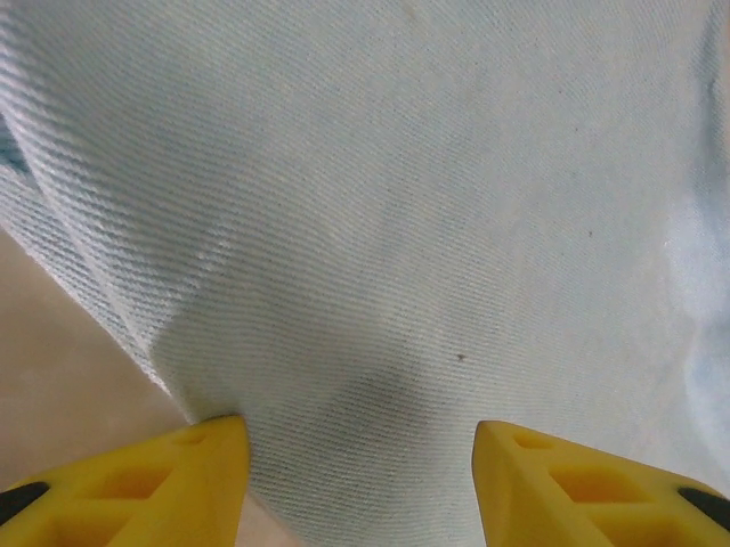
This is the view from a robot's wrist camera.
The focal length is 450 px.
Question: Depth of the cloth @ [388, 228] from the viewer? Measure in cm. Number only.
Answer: 12

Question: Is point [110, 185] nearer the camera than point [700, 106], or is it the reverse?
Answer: point [110, 185]

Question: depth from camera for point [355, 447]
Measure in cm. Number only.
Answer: 13

